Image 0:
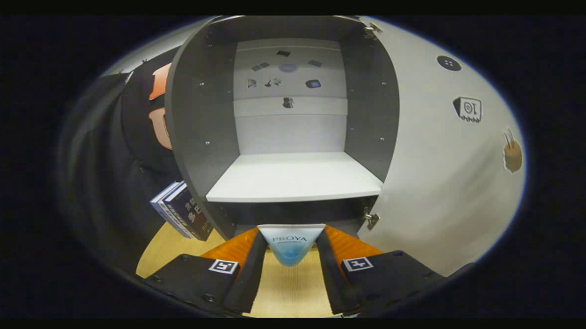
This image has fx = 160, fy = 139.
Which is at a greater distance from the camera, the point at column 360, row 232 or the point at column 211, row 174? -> the point at column 360, row 232
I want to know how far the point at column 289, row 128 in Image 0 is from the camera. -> 553 millimetres
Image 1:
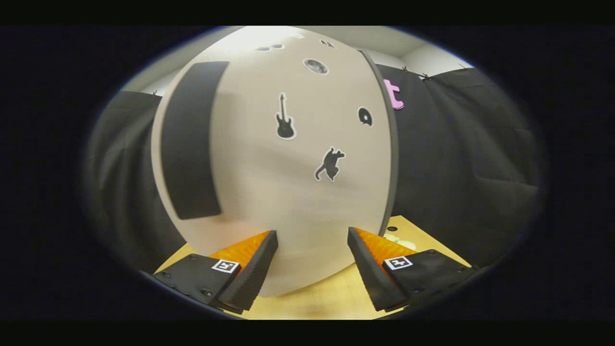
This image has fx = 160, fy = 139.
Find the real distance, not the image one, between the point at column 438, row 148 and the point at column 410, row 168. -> 315 millimetres
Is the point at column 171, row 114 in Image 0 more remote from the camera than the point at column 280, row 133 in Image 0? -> nope
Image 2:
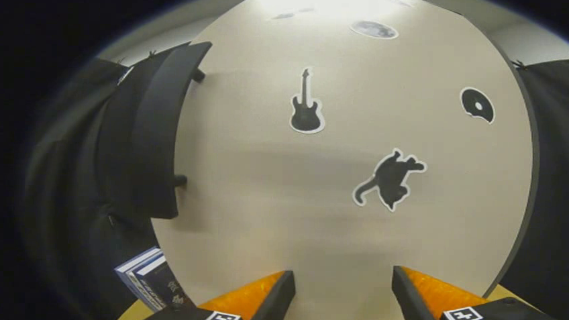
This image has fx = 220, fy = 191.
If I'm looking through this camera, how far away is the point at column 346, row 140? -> 135 millimetres
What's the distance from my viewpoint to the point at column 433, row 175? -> 132 millimetres
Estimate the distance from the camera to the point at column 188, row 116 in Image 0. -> 237 millimetres
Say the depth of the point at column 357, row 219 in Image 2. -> 135 millimetres
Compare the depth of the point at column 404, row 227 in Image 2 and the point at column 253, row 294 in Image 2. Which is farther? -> the point at column 404, row 227 in Image 2
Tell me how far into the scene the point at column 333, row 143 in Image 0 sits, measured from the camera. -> 587 millimetres
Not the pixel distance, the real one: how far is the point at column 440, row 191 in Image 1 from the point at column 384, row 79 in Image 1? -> 1002 millimetres
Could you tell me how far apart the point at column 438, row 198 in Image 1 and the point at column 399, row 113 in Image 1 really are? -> 752 millimetres
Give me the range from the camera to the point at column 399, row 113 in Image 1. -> 804 millimetres
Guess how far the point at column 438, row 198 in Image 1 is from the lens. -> 877 millimetres
